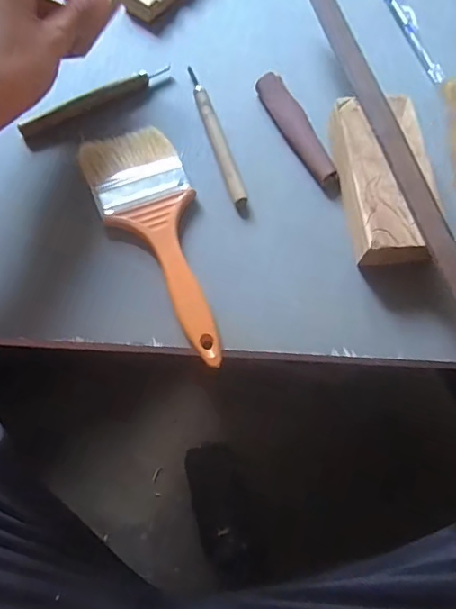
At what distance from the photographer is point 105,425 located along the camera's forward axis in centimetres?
54.3

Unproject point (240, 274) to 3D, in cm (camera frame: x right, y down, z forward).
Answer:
(0.9, -2.1, 36.0)

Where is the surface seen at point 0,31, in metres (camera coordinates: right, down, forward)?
(-0.132, -0.158, 0.295)

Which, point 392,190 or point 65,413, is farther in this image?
point 65,413

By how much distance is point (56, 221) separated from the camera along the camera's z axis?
0.370 metres

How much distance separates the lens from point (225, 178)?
37.8 centimetres

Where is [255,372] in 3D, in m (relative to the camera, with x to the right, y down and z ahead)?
(0.032, 0.077, 0.578)

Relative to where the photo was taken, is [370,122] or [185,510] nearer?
[370,122]

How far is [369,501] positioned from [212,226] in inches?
13.57

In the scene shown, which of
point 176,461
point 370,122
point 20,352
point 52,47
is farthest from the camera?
point 176,461

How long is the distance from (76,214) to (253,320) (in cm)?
14.9

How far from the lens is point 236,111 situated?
0.407 m

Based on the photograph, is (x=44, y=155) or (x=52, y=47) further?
(x=44, y=155)

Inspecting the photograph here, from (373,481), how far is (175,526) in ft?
0.693

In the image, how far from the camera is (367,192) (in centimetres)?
34.6

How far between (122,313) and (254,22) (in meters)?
0.292

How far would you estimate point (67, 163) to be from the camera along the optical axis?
38.3cm

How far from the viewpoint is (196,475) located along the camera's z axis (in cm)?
52.4

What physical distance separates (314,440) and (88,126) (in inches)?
15.32

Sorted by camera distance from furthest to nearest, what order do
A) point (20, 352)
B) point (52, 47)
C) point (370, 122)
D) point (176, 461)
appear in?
point (176, 461)
point (20, 352)
point (370, 122)
point (52, 47)

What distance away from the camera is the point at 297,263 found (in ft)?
1.200

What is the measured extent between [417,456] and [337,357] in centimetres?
24.3

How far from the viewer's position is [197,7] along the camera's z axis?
1.484ft
